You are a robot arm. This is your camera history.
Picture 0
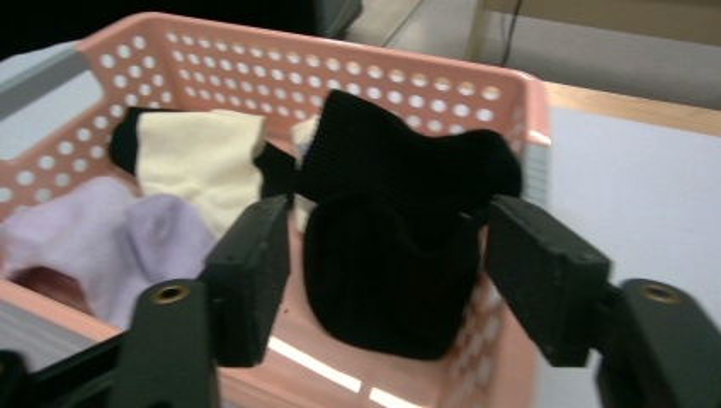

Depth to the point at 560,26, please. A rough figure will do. 205cm
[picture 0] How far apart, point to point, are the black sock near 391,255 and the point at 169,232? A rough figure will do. 13cm
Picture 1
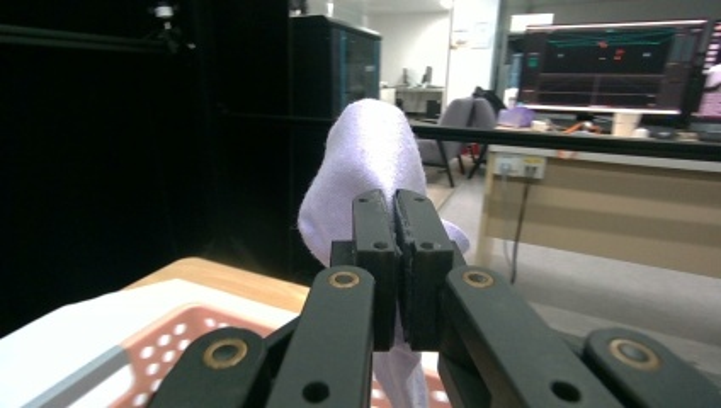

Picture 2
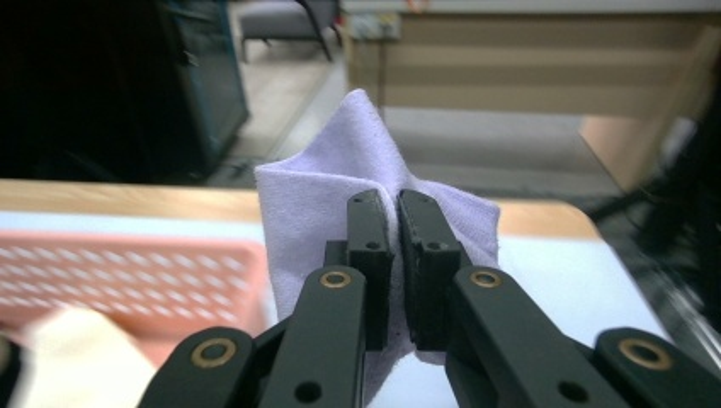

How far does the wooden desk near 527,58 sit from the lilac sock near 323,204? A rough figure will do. 144cm
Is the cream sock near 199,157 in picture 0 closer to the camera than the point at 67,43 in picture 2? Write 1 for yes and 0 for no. 1
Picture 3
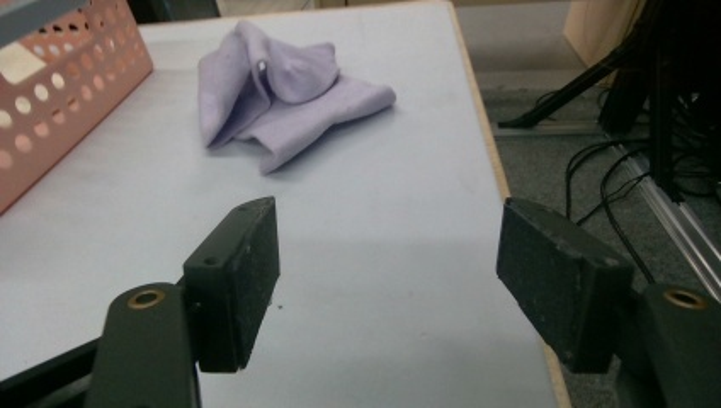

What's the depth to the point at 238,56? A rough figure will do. 21cm
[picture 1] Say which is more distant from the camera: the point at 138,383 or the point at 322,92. the point at 322,92
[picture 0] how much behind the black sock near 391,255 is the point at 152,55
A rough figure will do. 11cm
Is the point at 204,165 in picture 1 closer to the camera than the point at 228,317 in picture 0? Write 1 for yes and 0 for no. 0
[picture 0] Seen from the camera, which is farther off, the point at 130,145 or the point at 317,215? the point at 130,145
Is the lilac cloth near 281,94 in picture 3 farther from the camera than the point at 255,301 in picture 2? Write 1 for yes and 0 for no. 1
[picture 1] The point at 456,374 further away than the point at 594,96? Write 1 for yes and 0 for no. 0
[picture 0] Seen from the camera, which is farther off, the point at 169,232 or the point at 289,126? the point at 289,126
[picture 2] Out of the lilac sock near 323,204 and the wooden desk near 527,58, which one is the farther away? the wooden desk
